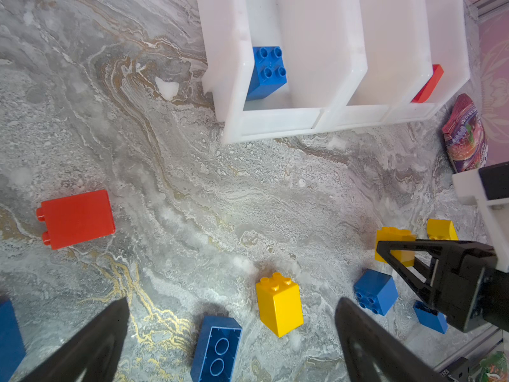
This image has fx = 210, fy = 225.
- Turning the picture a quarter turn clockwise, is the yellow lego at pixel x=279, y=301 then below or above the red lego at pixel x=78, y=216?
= below
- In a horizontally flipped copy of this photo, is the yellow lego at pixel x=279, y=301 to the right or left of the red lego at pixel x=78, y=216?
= left
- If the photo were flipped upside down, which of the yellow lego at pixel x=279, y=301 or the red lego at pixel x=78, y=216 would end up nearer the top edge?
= the yellow lego
